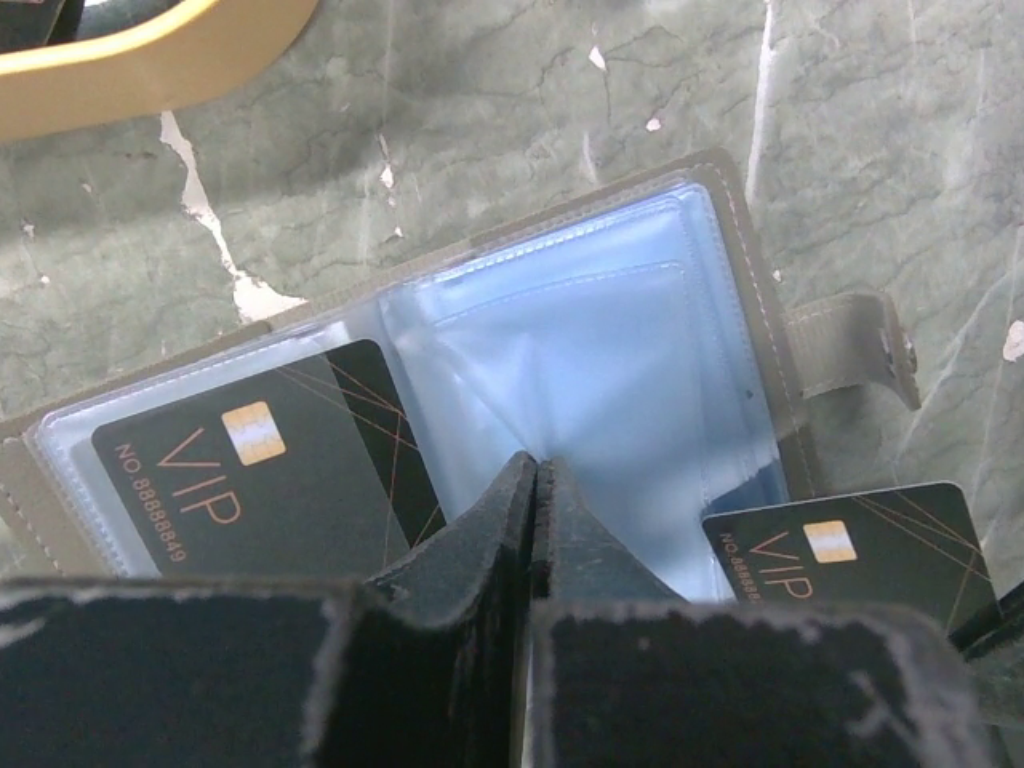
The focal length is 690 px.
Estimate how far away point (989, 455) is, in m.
0.179
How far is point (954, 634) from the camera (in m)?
0.146
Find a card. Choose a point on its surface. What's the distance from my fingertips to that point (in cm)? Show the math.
Where the fingertips would meet: at (539, 469), depth ~ 14.9 cm
Card: at (266, 472), depth ~ 13.9 cm
Forward = object depth - fingertip depth = 13.9 - 14.9 = -1.0 cm
Right of the fingertips ~ -5.5 cm
Down from the fingertips ~ 0.0 cm
Distance = sqrt(forward**2 + right**2 + down**2) = sqrt((-1.0)**2 + (-5.5)**2 + 0.0**2) = 5.6 cm
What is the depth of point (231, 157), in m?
0.134
